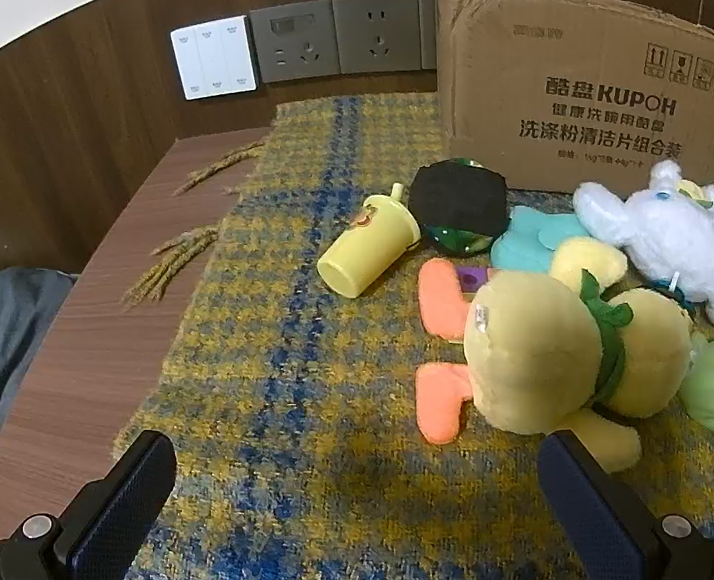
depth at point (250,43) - 398 mm.
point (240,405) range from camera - 207 mm.
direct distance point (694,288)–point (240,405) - 251 mm.
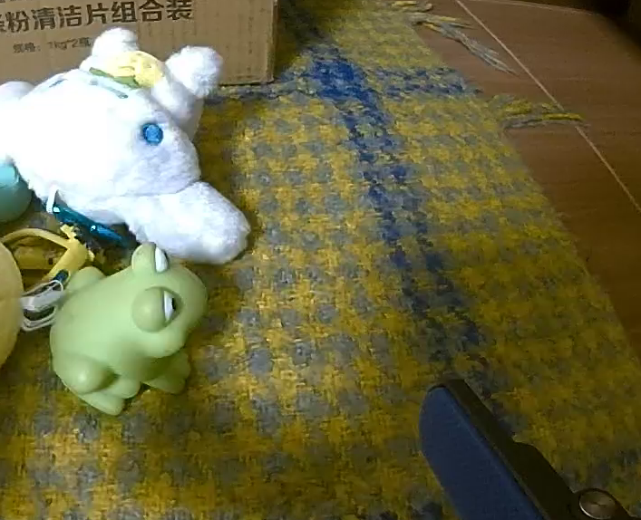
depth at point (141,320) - 169 mm.
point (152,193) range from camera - 204 mm.
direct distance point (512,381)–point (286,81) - 216 mm.
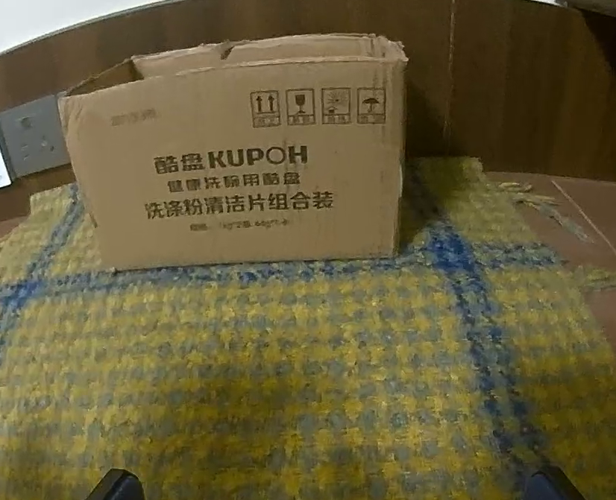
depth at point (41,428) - 230 mm.
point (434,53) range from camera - 429 mm.
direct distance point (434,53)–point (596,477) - 402 mm.
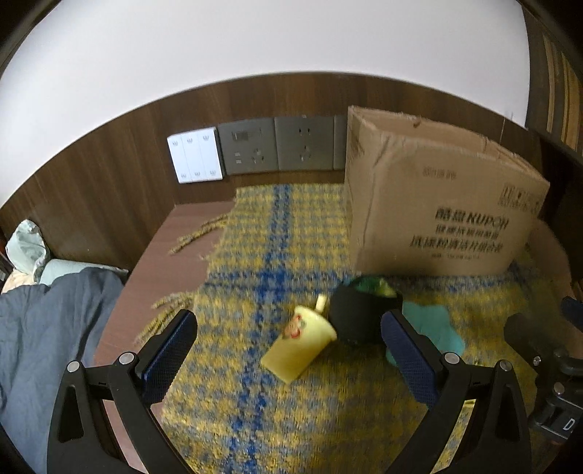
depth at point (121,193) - 376 mm.
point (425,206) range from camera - 162 mm.
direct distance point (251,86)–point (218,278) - 258 mm.
